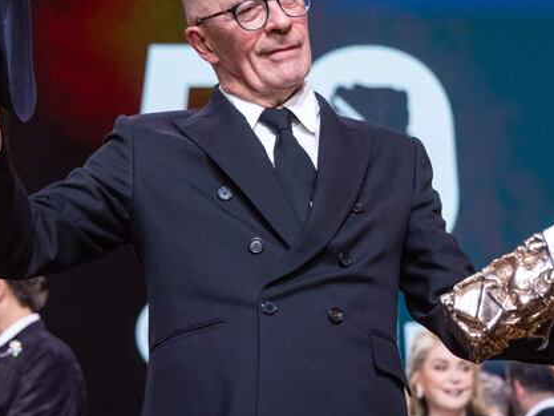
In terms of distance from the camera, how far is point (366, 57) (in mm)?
5640

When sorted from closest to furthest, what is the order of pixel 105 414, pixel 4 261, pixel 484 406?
pixel 4 261
pixel 484 406
pixel 105 414

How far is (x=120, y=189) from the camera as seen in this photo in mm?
1732

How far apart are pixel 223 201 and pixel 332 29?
13.2 ft

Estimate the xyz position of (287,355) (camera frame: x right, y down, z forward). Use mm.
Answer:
(13, 175, 1575)

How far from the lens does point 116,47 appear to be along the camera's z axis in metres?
5.52

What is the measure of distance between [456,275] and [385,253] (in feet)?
0.34

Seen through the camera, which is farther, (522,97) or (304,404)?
(522,97)

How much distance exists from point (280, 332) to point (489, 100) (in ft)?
14.0

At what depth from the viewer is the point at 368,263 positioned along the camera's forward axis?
1.69m

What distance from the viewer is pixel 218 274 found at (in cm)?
164

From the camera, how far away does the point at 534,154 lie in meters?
5.71

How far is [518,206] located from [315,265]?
13.5 feet

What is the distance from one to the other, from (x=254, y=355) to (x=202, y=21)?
573 millimetres

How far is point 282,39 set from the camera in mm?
1854

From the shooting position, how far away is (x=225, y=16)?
1896mm

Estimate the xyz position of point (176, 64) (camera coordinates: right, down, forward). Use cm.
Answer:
(-42, -60, 550)

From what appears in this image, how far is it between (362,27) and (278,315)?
4189 millimetres

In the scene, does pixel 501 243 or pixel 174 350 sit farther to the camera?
pixel 501 243

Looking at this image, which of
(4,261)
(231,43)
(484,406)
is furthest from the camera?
(484,406)

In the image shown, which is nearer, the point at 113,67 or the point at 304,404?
the point at 304,404

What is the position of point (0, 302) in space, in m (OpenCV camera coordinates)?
(-0.82, 0.28, 3.91)

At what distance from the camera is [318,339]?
1597 millimetres
